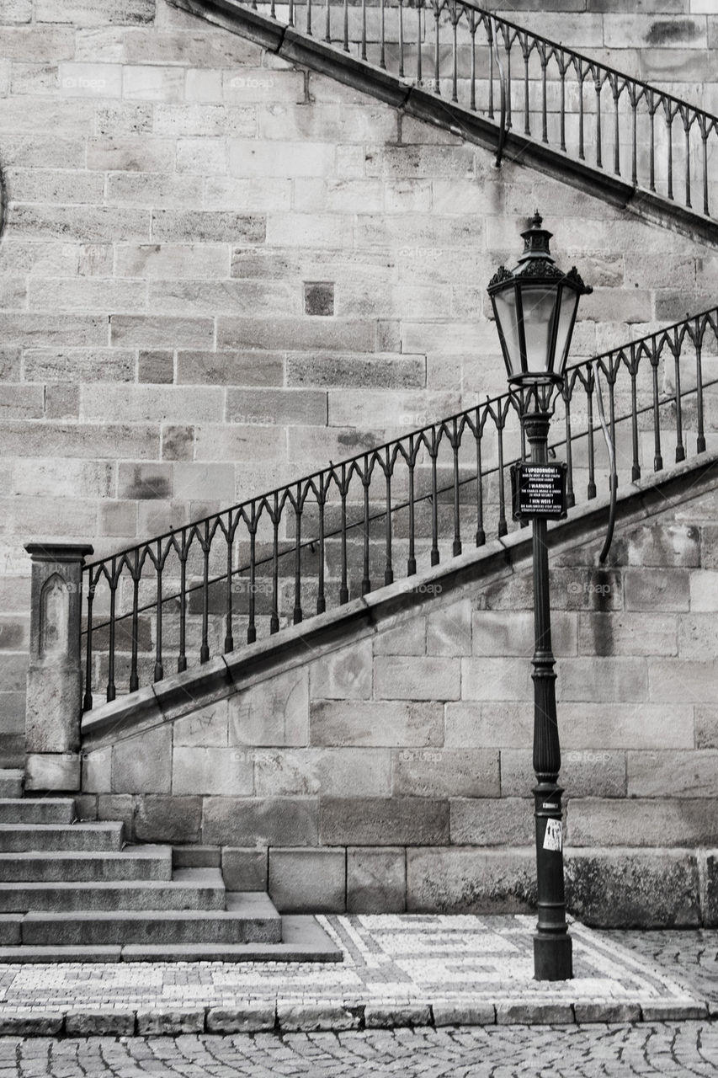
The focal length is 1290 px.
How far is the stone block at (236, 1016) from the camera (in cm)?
644.5
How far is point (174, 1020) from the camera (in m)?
6.36
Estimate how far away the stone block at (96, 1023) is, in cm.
631.6
